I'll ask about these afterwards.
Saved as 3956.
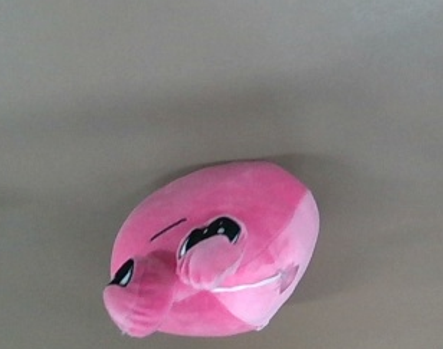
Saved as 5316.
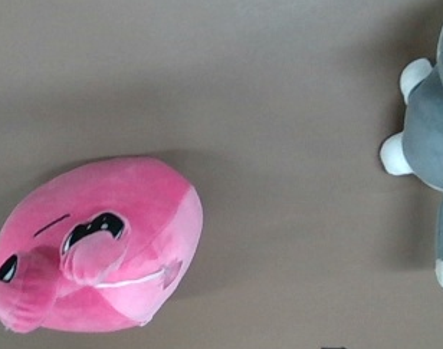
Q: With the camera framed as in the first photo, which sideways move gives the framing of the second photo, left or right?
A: right
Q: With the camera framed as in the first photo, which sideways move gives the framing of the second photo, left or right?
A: right
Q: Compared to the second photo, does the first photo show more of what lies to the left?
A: yes
